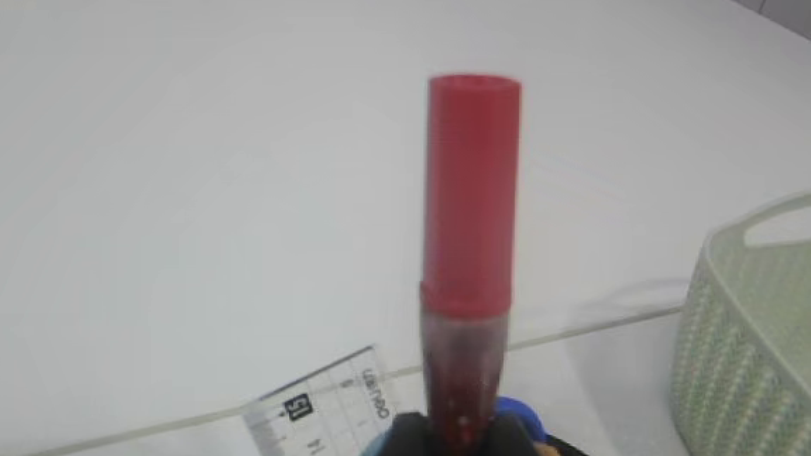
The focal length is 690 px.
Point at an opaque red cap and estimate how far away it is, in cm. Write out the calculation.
Location: (476, 109)
Edges: (466, 318), (475, 75)
Apparent span = sqrt((475 - 466)**2 + (318 - 75)**2) = 243 px
Actual span ~ 3.3 cm
Distance from the camera = focal length * actual span / apparent span = 690 * 3.3 / 243 = 9.4 cm
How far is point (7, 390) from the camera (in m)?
0.307
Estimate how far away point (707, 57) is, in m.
0.714
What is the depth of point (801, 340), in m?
0.359
